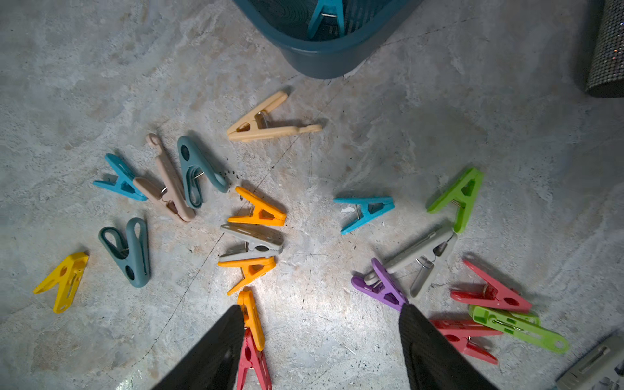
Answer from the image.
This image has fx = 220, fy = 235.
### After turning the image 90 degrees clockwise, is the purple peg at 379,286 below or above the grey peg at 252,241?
below

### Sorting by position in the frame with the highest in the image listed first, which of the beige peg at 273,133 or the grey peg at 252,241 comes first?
the beige peg

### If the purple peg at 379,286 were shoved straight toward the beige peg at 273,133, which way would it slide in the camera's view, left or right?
left

